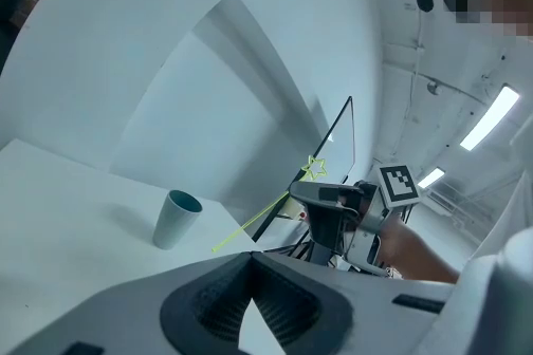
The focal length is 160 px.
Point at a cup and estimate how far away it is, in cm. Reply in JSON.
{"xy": [176, 218], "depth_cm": 28.9}
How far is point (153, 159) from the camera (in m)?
0.648
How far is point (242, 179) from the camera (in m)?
1.082
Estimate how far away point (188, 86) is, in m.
0.590
